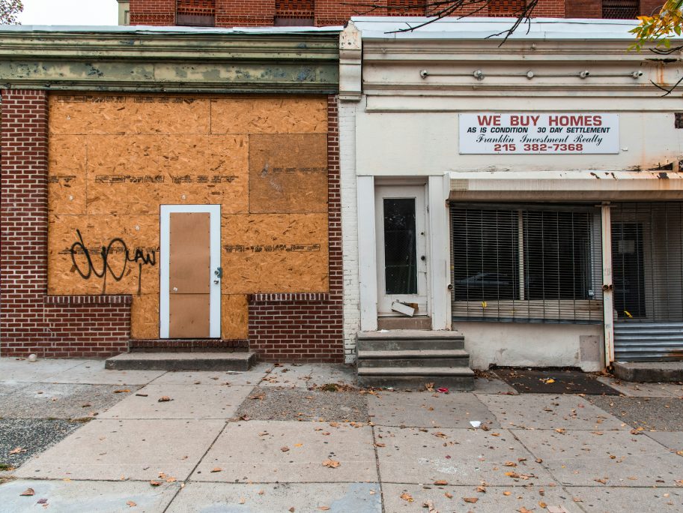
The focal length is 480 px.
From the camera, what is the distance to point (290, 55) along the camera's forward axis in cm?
750

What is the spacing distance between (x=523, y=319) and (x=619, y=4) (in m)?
6.76

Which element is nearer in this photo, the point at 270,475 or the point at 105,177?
the point at 270,475

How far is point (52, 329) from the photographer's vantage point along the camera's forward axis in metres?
7.57

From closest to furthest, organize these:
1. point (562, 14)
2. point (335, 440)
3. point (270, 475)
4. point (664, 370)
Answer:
1. point (270, 475)
2. point (335, 440)
3. point (664, 370)
4. point (562, 14)

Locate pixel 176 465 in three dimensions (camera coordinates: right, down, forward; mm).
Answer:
(-1345, 1702, 3982)

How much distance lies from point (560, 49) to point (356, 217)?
4.14 meters

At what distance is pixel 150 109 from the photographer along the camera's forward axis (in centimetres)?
768

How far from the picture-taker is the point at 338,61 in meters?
7.55

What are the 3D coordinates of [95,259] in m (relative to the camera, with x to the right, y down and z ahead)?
(-3.81, 0.05, 7.62)

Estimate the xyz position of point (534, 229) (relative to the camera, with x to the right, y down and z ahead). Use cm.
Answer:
(302, -43, 744)

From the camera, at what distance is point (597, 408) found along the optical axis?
5632mm

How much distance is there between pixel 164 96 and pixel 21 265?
133 inches

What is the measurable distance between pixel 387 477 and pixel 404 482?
0.15m

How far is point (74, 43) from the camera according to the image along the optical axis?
7489 millimetres

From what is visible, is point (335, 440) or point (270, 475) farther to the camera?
point (335, 440)

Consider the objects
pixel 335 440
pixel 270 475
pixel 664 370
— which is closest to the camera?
pixel 270 475

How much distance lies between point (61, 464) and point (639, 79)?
29.7 ft

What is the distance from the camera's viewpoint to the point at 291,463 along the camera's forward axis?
4032mm

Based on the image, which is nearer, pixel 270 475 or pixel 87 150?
pixel 270 475

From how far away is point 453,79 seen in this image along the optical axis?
7.57 metres

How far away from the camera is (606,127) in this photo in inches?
296

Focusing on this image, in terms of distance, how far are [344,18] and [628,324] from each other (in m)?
7.15
